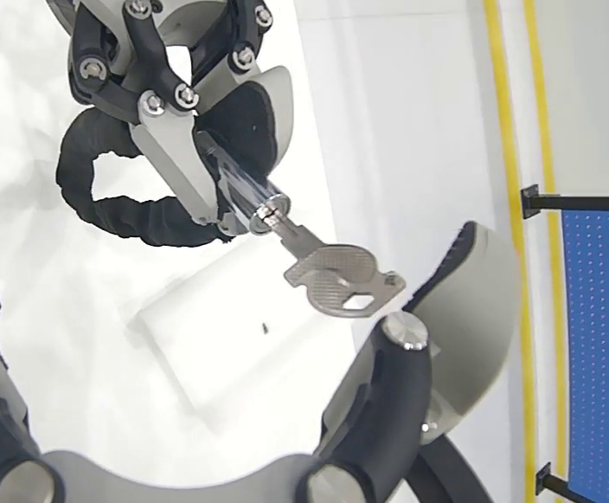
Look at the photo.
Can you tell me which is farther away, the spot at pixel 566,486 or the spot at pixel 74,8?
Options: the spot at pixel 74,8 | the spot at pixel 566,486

the spot at pixel 566,486

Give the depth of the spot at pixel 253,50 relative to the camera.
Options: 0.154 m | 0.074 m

0.154 m

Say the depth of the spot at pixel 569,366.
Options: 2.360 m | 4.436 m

2.360 m

